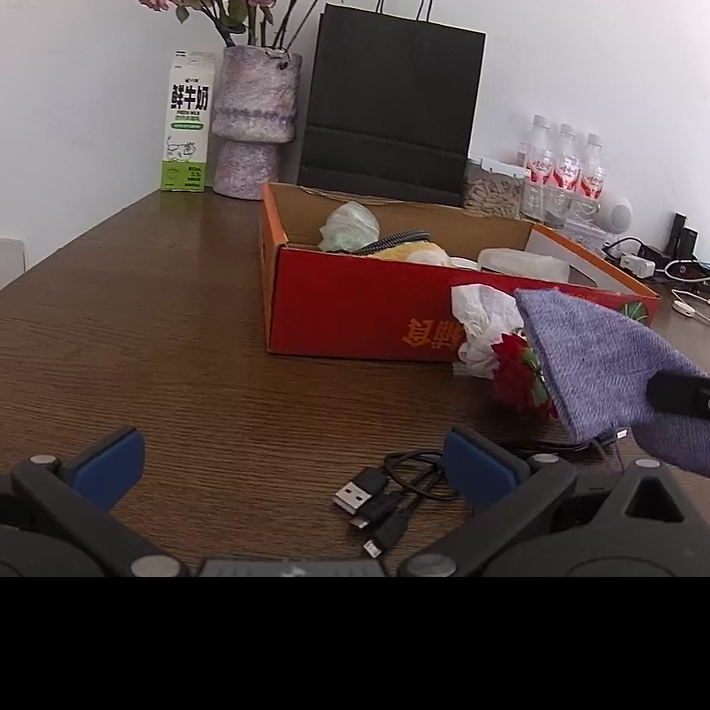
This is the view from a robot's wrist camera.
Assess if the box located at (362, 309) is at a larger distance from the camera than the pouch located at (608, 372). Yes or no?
Yes.

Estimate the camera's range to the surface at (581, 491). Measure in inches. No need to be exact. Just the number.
3

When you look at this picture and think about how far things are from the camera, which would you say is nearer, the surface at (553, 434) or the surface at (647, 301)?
surface at (553, 434)

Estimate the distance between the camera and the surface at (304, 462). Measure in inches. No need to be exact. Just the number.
8

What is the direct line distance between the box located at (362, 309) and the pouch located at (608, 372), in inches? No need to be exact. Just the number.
6

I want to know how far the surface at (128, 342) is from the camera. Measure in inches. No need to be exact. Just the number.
11

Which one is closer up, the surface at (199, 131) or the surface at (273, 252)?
surface at (273, 252)

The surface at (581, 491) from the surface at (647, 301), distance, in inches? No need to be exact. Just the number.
13

